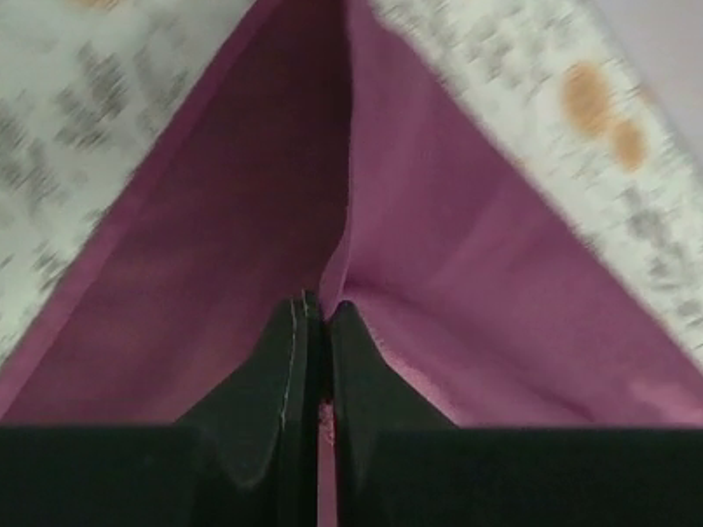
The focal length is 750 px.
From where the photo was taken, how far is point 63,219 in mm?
243

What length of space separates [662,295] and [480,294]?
0.170 m

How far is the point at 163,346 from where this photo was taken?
0.261 m

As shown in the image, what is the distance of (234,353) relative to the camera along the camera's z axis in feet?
0.896

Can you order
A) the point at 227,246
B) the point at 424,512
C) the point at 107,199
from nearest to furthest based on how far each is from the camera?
1. the point at 424,512
2. the point at 107,199
3. the point at 227,246

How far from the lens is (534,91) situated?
366 mm

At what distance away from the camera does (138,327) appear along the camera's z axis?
0.840 feet

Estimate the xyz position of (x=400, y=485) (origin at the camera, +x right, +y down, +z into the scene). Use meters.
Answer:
(0.002, 0.010, 0.033)

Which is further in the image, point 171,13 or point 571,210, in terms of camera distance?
point 571,210

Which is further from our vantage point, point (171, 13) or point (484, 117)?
point (484, 117)

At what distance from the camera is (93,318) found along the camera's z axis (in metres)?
0.248

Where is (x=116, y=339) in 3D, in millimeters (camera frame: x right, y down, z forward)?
(-79, 25, 252)

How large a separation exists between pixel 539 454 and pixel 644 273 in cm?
41.2

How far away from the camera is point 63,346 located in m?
0.244

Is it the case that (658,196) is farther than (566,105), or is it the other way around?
(658,196)

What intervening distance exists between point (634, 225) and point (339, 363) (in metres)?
0.345

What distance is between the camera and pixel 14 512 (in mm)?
32

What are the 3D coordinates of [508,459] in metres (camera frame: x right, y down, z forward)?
(0.007, 0.009, 0.034)

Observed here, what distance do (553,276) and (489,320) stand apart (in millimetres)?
43

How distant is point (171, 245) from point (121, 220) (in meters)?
0.019

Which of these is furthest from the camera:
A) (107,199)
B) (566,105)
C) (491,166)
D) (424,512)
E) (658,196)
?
(658,196)

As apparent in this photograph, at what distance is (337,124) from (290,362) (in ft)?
0.637

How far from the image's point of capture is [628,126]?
408 mm
